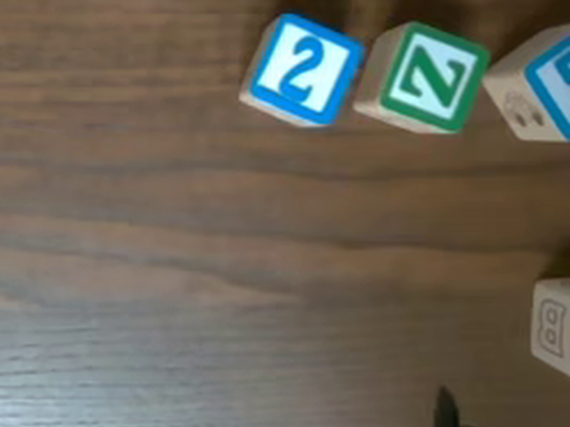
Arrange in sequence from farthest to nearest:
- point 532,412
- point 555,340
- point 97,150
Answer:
point 532,412 > point 555,340 > point 97,150

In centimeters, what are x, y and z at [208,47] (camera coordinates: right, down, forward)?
(-2.9, -6.1, 27.8)

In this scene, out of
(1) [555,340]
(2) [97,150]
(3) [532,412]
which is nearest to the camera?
(2) [97,150]

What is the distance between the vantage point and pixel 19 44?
263 millimetres

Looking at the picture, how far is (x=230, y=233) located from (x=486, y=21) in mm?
121

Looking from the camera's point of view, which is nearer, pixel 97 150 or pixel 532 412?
pixel 97 150

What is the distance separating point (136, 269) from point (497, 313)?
141mm

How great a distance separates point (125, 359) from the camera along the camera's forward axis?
28.3cm

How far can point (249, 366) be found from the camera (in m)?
0.294

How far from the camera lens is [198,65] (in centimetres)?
27.8

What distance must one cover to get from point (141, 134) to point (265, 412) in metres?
0.119

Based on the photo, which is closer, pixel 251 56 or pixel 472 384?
pixel 251 56

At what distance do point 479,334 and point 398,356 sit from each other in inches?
1.27

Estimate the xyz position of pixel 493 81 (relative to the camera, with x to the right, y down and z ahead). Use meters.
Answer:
(0.072, -0.047, 0.291)

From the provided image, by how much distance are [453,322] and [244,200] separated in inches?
3.75

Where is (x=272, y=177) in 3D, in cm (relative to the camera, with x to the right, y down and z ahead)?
(-0.6, -1.3, 28.8)

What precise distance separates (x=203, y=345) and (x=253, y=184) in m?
0.065

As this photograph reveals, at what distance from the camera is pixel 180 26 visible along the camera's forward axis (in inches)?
10.82

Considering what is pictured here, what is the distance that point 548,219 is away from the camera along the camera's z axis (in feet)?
1.024

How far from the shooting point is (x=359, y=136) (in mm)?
293

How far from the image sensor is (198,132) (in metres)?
0.280

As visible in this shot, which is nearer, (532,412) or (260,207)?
(260,207)

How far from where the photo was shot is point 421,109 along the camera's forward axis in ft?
0.868
